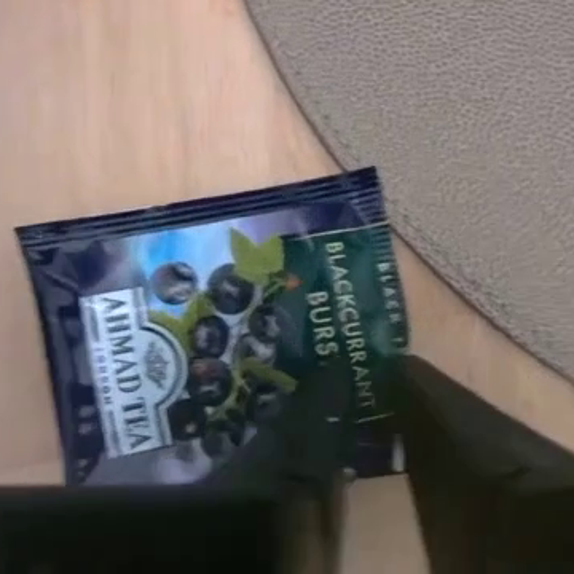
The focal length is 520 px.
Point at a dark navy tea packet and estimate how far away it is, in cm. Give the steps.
Pixel: (208, 294)
Endpoints: (51, 376), (406, 316)
Size in pixels = sqrt((406 - 51)^2 + (376 - 316)^2) = 360 px
Physical size ≈ 6.6 cm
Distance = focal length * physical size / size in pixels = 520 * 6.6 / 360 = 9.5 cm
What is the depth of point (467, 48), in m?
0.104
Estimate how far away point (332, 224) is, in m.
0.099
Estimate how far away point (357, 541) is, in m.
0.098
